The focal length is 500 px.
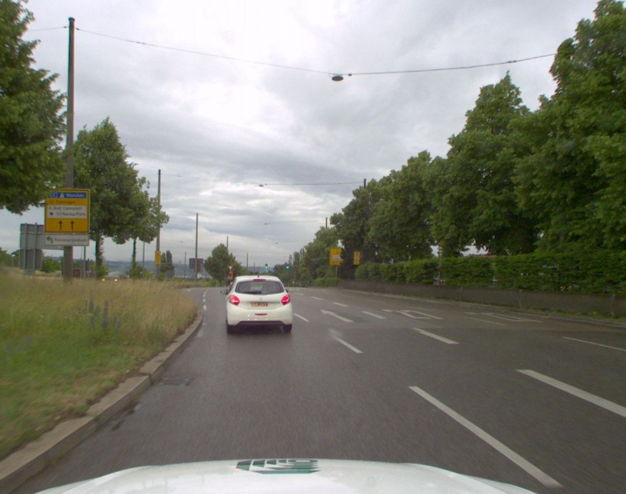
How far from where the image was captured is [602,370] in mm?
8072

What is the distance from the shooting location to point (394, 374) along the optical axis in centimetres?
750

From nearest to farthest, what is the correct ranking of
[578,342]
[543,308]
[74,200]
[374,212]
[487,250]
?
[578,342]
[74,200]
[543,308]
[487,250]
[374,212]

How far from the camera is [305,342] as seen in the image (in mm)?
11231

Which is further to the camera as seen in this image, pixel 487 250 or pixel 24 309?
pixel 487 250

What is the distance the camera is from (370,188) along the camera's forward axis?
165 ft

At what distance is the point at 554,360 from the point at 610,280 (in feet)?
40.7

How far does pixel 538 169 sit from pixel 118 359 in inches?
861

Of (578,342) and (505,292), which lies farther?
(505,292)

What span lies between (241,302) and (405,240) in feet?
109

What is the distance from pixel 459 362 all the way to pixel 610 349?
13.9 feet

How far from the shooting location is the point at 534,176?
962 inches

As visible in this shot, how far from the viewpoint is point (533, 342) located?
11.7 metres

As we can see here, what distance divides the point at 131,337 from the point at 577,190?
19.8 metres

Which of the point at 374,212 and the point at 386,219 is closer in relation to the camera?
the point at 386,219

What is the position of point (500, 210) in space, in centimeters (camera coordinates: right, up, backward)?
(984, 187, -2788)

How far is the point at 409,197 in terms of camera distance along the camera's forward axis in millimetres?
39122

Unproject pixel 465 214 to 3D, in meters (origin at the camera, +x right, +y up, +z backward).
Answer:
(8.78, 1.81, -30.42)

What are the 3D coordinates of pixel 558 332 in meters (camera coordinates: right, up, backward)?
(6.57, -2.33, -14.13)

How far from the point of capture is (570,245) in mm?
22739

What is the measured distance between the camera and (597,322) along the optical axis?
17583mm

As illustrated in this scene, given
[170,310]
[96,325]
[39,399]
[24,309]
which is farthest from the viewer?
[170,310]

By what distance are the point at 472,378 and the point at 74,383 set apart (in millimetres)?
5433
